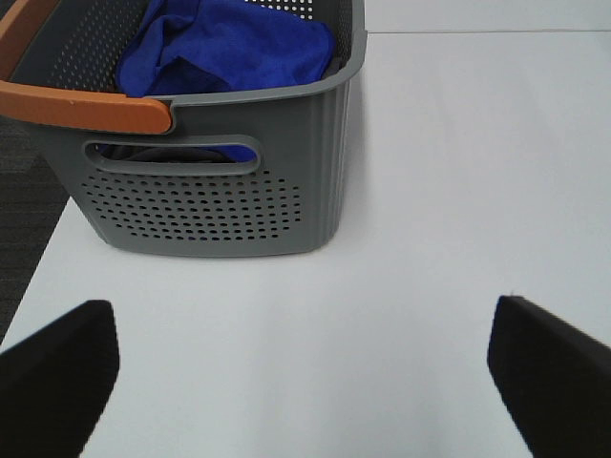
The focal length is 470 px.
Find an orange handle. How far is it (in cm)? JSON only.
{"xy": [86, 105], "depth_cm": 28.4}
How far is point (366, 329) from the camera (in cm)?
38.9
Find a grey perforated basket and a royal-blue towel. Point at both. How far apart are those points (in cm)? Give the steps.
Grey perforated basket: at (210, 206), depth ≈ 36.9 cm
Royal-blue towel: at (224, 48), depth ≈ 52.5 cm
Gap in the image plane ≈ 17.7 cm
Depth gap = 52.5 - 36.9 = 15.6 cm
Total distance = √(gap in the image plane² + depth gap²) = √(17.7² + 15.6²) = 23.6 cm
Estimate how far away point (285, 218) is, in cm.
38.7
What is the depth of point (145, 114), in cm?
28.5
